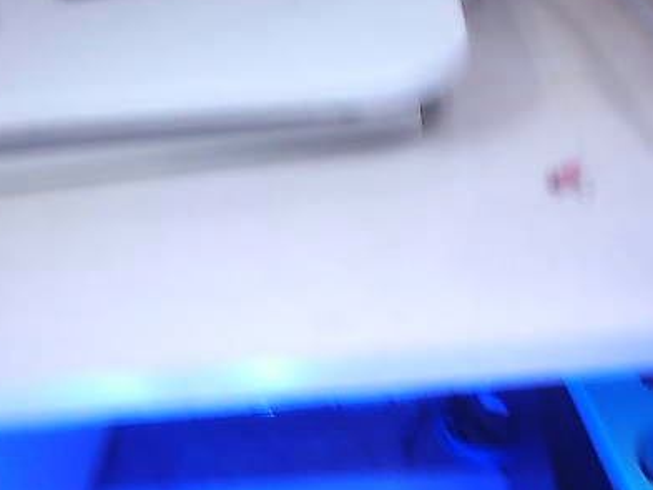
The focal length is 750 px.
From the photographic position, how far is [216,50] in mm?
429

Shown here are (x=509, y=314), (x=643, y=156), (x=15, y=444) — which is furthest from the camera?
(x=15, y=444)

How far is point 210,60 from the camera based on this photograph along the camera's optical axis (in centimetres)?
41.9

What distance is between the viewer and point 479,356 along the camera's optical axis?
0.983 feet

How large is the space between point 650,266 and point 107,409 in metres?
0.238

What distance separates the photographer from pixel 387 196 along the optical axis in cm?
38.1

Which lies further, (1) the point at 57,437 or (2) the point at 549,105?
(1) the point at 57,437

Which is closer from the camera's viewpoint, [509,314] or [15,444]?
[509,314]

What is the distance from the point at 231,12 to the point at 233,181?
121mm

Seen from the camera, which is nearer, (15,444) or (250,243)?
(250,243)

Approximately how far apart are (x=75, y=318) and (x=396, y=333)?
0.149 metres

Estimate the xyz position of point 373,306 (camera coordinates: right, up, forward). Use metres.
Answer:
(0.020, -0.026, 0.322)

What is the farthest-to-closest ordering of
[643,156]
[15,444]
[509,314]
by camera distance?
[15,444] > [643,156] > [509,314]

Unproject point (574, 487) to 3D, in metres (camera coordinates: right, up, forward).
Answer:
(0.180, -0.177, 0.547)

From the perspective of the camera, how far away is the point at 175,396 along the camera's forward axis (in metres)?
0.319

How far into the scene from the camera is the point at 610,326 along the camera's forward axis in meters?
0.293

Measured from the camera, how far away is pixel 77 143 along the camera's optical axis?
43.2 cm

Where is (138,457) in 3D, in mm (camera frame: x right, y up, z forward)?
(-258, -292, 1033)

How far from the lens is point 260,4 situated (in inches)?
18.67

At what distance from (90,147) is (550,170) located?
0.253 meters

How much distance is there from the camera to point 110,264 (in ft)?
1.225

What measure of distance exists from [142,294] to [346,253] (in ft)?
0.319

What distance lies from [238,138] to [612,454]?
1.090 feet
